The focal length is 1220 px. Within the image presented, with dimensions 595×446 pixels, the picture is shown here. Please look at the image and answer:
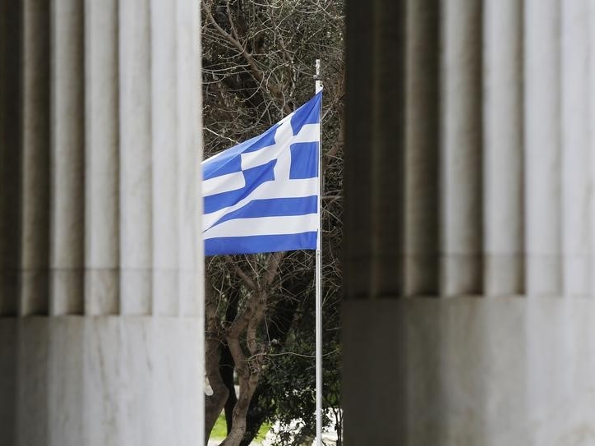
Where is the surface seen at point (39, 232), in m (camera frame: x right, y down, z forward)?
(-1.25, 0.04, 5.94)

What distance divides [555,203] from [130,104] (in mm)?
2417

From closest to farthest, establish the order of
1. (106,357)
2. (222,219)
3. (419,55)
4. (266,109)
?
(419,55) → (106,357) → (222,219) → (266,109)

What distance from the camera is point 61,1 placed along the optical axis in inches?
235

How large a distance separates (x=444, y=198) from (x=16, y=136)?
99.1 inches

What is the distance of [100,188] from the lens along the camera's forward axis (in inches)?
233

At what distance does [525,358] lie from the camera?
14.1 ft

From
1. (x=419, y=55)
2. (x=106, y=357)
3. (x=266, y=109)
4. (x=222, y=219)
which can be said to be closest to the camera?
(x=419, y=55)

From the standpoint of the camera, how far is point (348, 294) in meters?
4.66

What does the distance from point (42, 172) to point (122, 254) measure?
57cm

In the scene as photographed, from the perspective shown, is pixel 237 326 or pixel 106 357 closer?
pixel 106 357

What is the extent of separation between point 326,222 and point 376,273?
19034mm

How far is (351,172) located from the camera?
4.69 metres

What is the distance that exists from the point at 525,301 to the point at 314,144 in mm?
13506

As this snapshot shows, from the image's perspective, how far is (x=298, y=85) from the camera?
2369cm

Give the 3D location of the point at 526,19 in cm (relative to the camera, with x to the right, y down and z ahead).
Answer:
(83, -74, 443)

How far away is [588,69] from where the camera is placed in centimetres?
453

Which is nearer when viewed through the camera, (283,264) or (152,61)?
(152,61)

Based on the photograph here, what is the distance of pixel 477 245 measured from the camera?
4.35 meters

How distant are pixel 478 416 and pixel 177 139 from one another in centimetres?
253

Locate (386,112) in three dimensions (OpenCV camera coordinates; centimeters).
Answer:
(33, -41, 454)

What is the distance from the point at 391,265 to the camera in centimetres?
446

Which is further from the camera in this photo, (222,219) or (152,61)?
(222,219)
